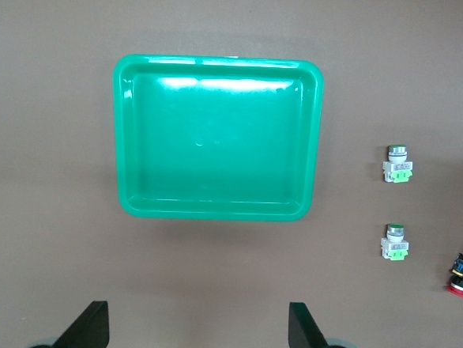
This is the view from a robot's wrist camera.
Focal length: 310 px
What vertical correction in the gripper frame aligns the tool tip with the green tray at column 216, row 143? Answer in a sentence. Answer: You'd move 11.5 cm up.
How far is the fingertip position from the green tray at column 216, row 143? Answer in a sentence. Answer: I estimate 39.4 cm.
